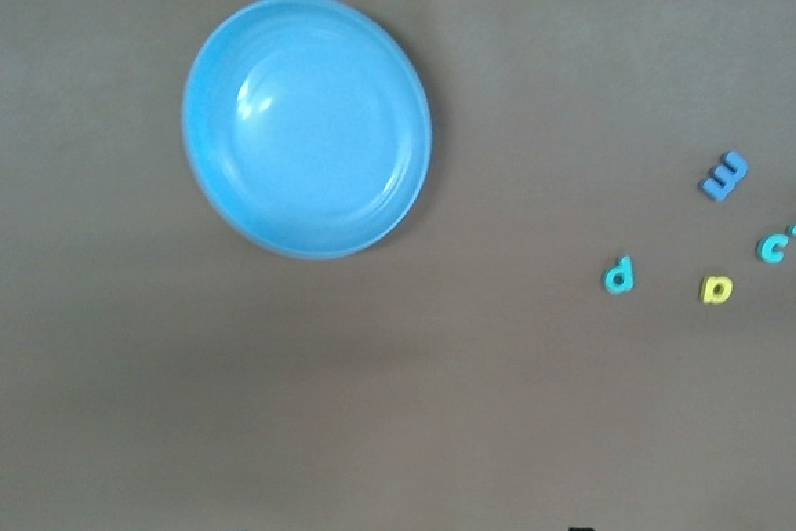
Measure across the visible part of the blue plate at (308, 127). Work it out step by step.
Actual size ≈ 19.8 cm
Edge pixels: (182, 128), (431, 128)
Size in the image = 431 − 182 = 249 px
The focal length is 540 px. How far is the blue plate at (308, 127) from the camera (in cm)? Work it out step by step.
Distance = focal length × actual size ÷ size in the image = 540 × 19.8 ÷ 249 = 42.9 cm
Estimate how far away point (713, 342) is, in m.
0.521
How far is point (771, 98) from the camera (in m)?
0.437
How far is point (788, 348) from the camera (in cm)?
52.3
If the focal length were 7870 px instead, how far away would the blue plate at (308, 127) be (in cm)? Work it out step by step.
Distance = focal length × actual size ÷ size in the image = 7870 × 19.8 ÷ 249 = 625.8 cm
